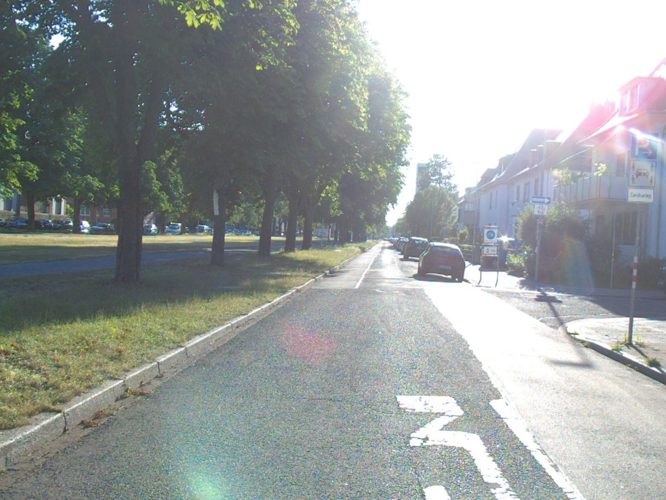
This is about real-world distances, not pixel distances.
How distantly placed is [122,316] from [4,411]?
5955mm

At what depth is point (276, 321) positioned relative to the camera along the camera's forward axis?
47.7 feet

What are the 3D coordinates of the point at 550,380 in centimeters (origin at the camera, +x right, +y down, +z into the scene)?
(255, 146, 902)

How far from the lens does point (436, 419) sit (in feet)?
22.8

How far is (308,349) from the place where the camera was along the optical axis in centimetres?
1108

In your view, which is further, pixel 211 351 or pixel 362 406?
pixel 211 351

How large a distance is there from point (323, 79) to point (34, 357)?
1822cm

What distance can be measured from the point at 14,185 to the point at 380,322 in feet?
167

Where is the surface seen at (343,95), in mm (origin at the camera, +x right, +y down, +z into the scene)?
(353, -4731, 24833)

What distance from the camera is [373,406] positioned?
7.44m

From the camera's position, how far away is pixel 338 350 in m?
10.9

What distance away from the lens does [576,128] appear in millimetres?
58091

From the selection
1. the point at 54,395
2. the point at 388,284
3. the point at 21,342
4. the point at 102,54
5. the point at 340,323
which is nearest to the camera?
the point at 54,395

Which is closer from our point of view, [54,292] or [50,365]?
[50,365]

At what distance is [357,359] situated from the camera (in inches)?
398

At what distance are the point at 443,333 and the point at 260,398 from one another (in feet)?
19.1

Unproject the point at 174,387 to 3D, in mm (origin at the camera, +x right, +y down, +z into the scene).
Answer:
(-1659, 1374, 8275)

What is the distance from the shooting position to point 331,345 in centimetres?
1135

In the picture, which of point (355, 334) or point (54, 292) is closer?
point (355, 334)

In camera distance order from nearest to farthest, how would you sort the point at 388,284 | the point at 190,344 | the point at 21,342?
the point at 21,342, the point at 190,344, the point at 388,284

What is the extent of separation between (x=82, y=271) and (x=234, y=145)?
29.1 feet

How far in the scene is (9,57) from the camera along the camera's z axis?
14.2m

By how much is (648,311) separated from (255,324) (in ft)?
39.5
